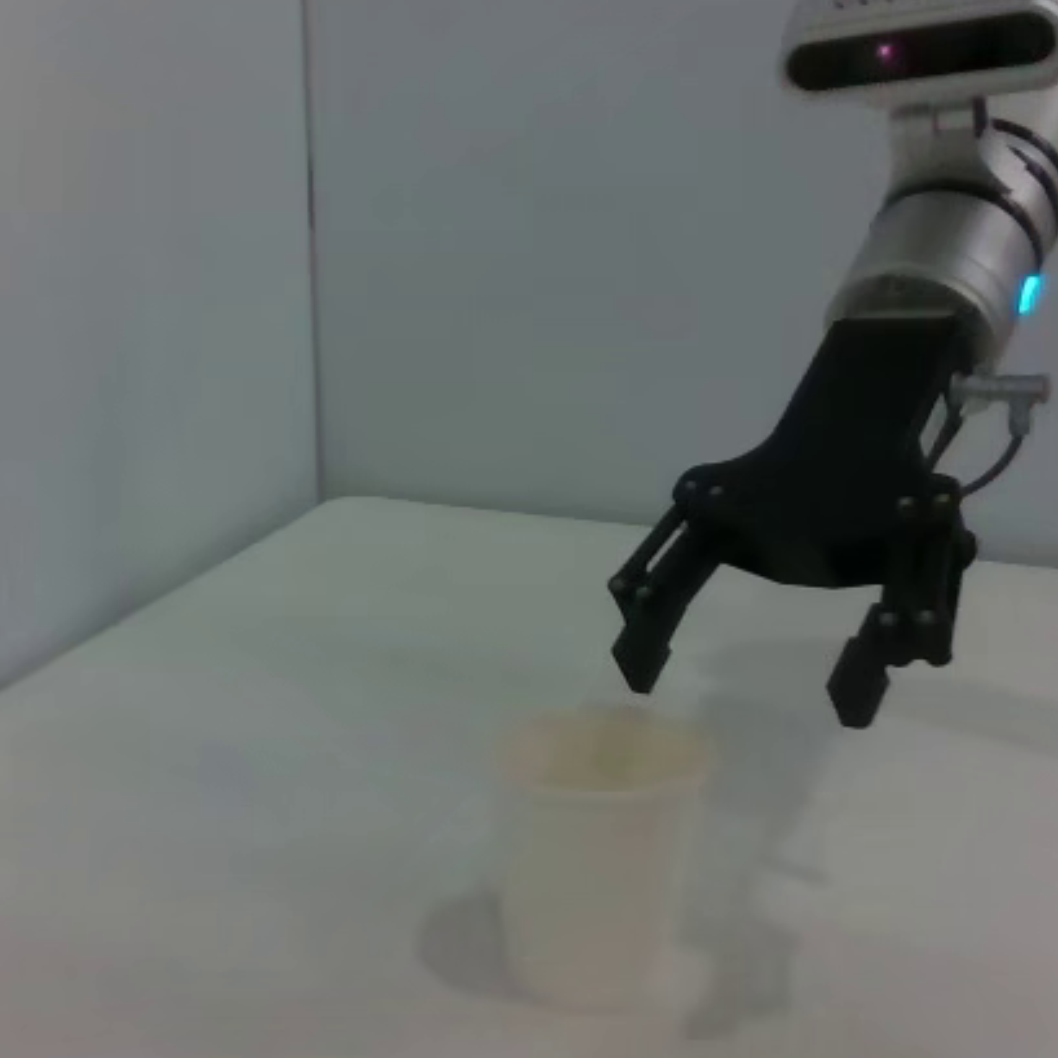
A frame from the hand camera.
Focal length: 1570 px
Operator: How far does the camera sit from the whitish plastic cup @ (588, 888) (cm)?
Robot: That's 47.5 cm.
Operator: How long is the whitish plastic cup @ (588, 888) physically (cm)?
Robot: 9.7 cm end to end.
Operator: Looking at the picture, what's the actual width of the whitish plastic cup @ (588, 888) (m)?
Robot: I'd put it at 0.055 m.
